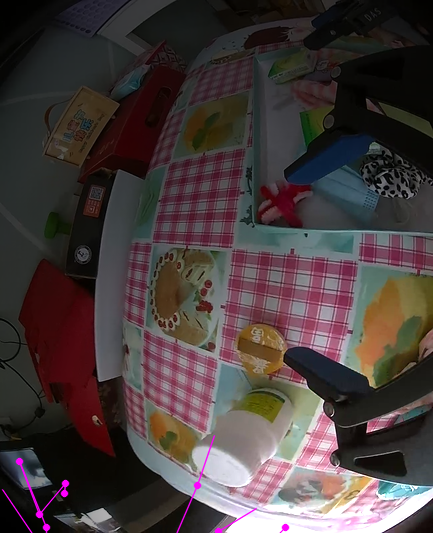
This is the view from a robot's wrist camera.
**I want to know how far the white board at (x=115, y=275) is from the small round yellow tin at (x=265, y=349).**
27.7 centimetres.

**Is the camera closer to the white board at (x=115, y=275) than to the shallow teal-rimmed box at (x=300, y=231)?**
Nope.

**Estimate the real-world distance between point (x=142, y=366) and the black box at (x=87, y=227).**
24.0 centimetres.

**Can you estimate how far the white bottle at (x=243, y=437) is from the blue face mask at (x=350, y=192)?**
20.1 centimetres.

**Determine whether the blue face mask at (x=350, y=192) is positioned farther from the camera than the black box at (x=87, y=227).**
Nope.

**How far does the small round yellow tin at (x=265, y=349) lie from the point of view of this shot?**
16.9 centimetres.

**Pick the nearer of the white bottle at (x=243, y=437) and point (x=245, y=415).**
The white bottle at (x=243, y=437).

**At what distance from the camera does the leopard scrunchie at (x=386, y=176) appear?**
10.5 centimetres.

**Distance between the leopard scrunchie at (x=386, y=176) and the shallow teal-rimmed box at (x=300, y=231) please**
8.4 centimetres.

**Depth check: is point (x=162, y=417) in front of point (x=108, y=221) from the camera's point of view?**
Yep.

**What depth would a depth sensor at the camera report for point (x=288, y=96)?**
18.3 centimetres.

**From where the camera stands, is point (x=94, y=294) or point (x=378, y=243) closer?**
Point (x=378, y=243).

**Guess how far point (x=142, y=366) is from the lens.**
26.4 centimetres.

